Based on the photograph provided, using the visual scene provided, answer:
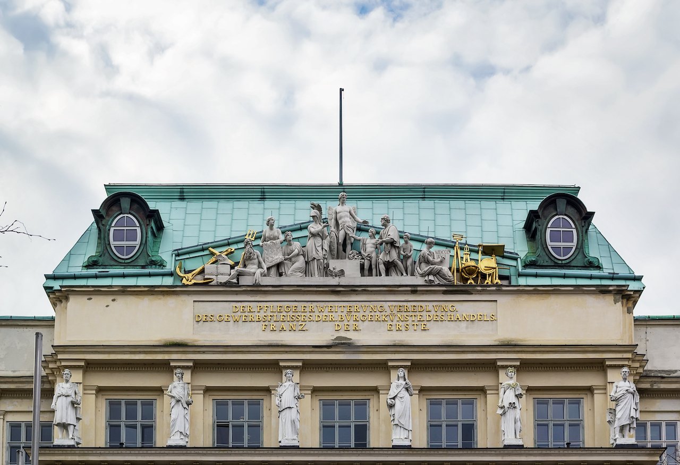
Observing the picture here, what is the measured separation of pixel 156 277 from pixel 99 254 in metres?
1.98

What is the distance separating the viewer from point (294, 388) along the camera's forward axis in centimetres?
4478

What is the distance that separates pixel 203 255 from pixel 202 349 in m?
3.26

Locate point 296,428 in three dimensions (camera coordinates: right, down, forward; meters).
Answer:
(-1.23, 5.49, 44.53)

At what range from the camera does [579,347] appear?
149 feet

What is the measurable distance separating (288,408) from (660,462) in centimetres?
1090

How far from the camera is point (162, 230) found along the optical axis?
4931 cm

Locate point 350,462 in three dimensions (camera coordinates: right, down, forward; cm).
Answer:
(30, 634, 4372)

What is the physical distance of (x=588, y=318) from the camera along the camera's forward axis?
45812mm

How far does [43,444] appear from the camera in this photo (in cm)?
4519

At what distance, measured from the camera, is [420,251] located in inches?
1832

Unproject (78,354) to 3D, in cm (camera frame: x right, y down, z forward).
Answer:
(-746, 349, 4534)

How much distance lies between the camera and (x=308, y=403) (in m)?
45.5

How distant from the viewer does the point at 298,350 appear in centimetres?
4531

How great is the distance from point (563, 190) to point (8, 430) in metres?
18.9

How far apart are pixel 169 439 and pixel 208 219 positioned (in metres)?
8.45

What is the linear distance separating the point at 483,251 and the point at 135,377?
10.9 metres

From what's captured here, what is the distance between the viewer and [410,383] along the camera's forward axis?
45.2 meters
